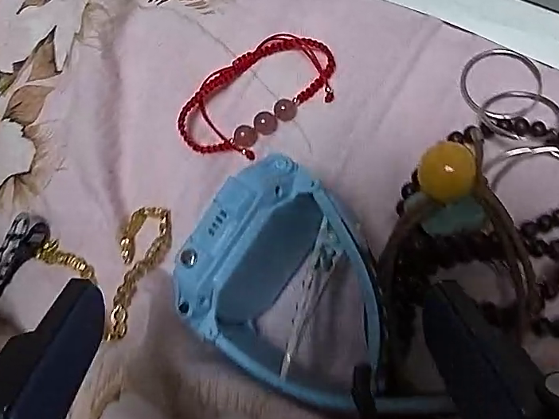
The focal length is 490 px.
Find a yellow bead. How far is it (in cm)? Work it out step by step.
Pixel: (447, 168)
Opposite edges: (442, 141), (452, 202)
Span in the image = sqrt((452 - 442)^2 + (202 - 141)^2) = 62 px
Physical span ≈ 1.8 cm
Distance = focal length * physical span / span in the image = 490 * 1.8 / 62 = 14.2 cm
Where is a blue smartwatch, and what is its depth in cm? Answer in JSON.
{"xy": [272, 272], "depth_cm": 13.8}
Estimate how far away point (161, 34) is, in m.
0.22
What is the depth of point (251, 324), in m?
0.14
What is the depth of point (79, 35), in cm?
23.7
